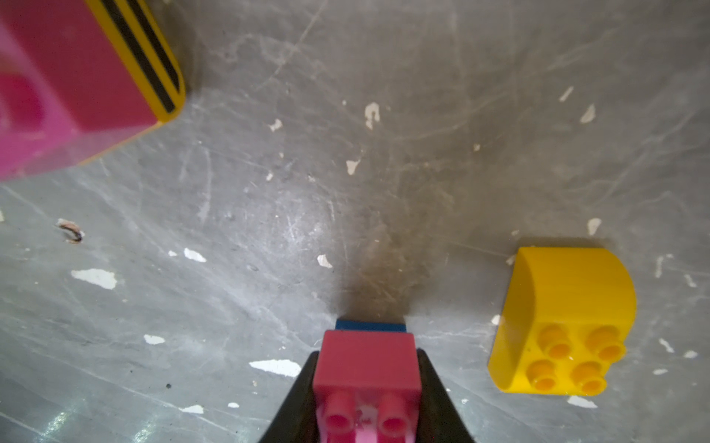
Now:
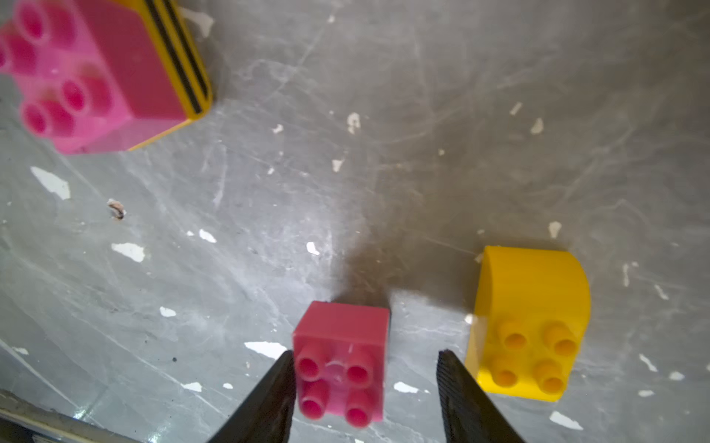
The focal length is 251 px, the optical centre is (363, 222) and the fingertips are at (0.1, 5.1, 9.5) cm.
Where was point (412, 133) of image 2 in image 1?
[443, 126]
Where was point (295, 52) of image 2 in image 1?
[294, 24]
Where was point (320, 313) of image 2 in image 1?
[342, 349]
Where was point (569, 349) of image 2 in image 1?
[613, 353]
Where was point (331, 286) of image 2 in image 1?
[347, 299]
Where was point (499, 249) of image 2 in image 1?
[535, 251]
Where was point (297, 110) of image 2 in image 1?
[300, 100]
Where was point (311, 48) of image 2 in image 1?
[315, 18]
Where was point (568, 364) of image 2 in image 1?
[608, 364]
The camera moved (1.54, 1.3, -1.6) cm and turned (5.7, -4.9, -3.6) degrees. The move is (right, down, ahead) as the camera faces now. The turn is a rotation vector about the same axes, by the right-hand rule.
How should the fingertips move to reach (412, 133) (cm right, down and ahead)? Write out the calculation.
Match in image 1: (443, 126)
Lens distortion: small
Corrected for the turn = (443, 126) rotated by (-5.7, 4.9, 3.6) degrees = (470, 157)
Parallax in x = 470 − 412 = 58 px
Pixels from centre = 470 − 363 = 107 px
Depth = (focal length × move right − pixels from centre × move ahead) ÷ parallax = (251 × 1.54 − 107 × (-1.6)) ÷ 58 = (386.54 − (-171.2)) ÷ 58 = 557.74 ÷ 58 = 9.6 cm
Right of the camera ≈ 1.9 cm
Down from the camera ≈ -3.2 cm
From the fingertips = (right, down, depth) − fingertips = (1.9, -3.2, 9.6) − (0.1, 5.1, 9.5) = (1.8, -8.3, 0.1) cm
Would closing now pinch that exact spot? no
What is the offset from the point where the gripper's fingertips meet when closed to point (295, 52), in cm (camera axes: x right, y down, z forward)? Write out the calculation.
Match in image 1: (294, 24)
Lens distortion: small
Corrected for the turn = (294, 24) rotated by (-5.7, 4.9, 3.6) degrees = (331, 62)
Parallax in x = 331 − 295 = 36 px
Pixels from centre = 331 − 363 = -32 px
Depth = (focal length × move right − pixels from centre × move ahead) ÷ parallax = (251 × 1.54 − (-32) × (-1.6)) ÷ 36 = (386.54 − 51.2) ÷ 36 = 335.34 ÷ 36 = 9.3 cm
Right of the camera ≈ -2.5 cm
Down from the camera ≈ -5.9 cm
From the fingertips = (right, down, depth) − fingertips = (-2.5, -5.9, 9.3) − (0.1, 5.1, 9.5) = (-2.6, -11.0, -0.2) cm
Would closing now pinch that exact spot? no
